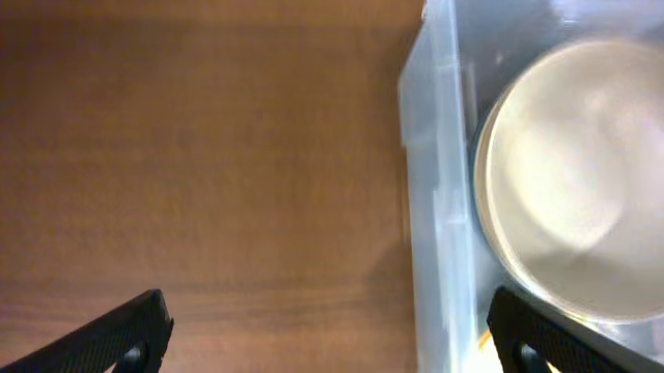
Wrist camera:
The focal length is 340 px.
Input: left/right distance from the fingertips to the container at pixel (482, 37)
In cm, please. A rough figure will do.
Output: 12 centimeters right
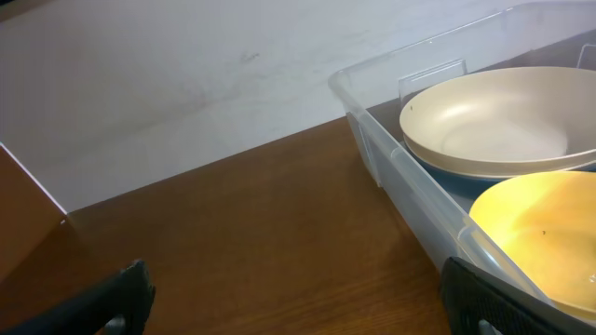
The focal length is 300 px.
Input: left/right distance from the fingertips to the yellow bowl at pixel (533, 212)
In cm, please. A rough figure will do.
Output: 19 centimeters right
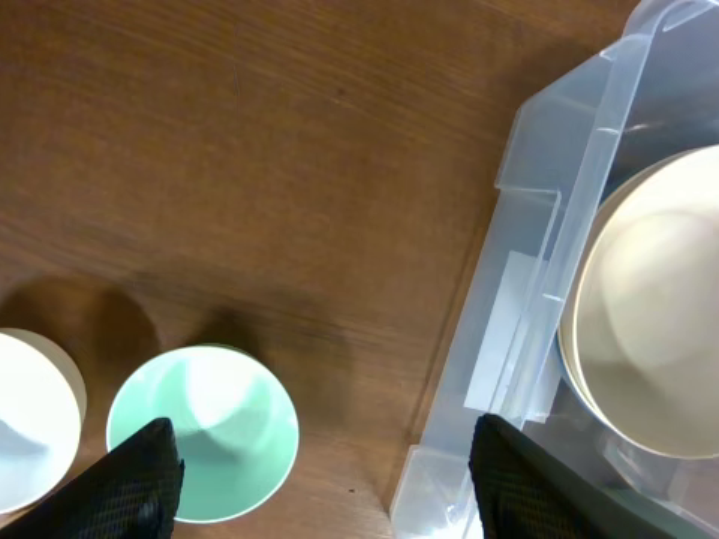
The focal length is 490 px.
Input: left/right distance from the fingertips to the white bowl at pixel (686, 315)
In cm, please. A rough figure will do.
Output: 26 centimeters right
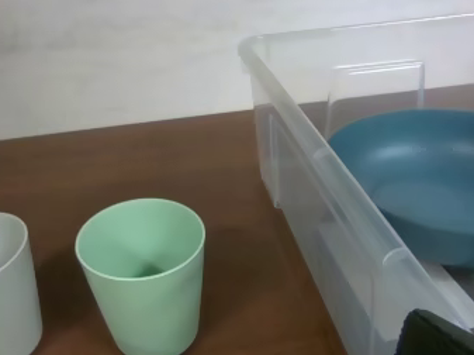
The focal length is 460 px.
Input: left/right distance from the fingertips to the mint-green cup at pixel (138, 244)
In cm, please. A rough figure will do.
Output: 3 centimeters left
